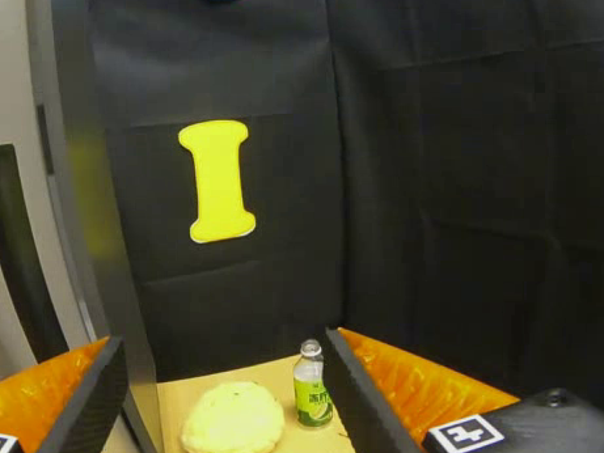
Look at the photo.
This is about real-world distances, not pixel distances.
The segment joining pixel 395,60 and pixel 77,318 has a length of 877 millimeters.
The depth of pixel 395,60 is 894 millimeters.
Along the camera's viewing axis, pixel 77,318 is 329 millimeters out.
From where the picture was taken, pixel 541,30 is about 563 millimeters away.
